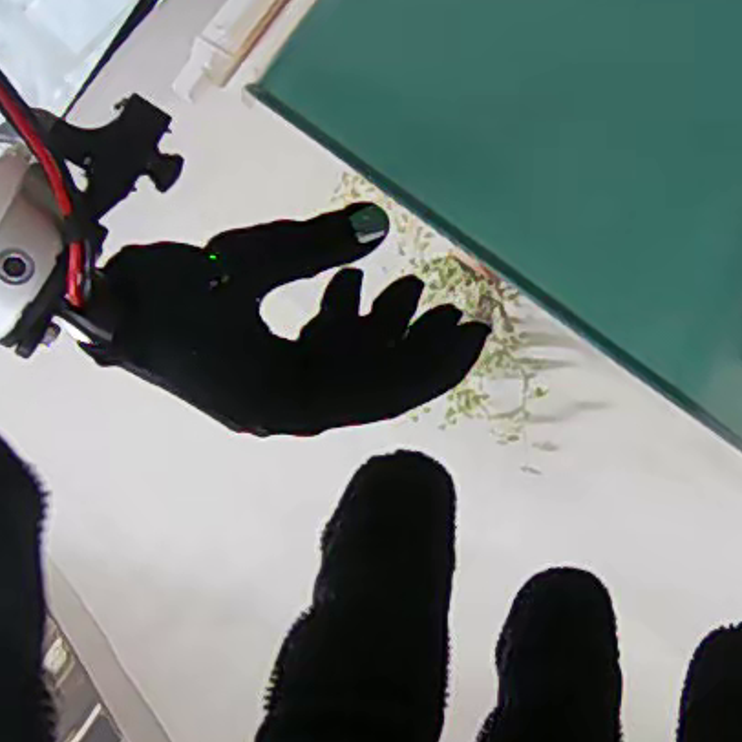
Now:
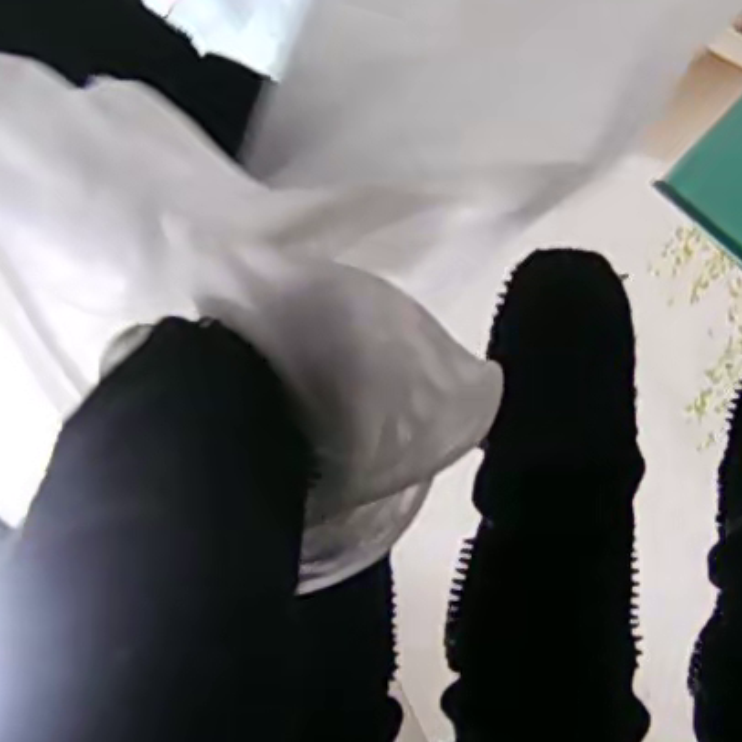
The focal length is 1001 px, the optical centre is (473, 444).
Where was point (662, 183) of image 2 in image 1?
[254, 86]
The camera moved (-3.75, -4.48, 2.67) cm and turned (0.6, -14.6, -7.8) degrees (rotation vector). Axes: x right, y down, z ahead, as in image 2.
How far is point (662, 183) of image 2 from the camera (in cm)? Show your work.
In image 1: (254, 86)
Lens distortion: small
With the camera's turn undone = (254, 86) rotated by (-0.6, 14.6, 7.8) degrees = (561, 95)
Shift in x = 561 - 662 = -101 px
Pixels from centre = 561 - 473 = 88 px
Depth = (focal length * move right - pixels from centre * move ahead) / shift = (1001 * (-3.75) - 88 * 2.67) / (-101) = (-3753.75 - 234.96) / (-101) = -3988.71 / (-101) = 39.5 cm
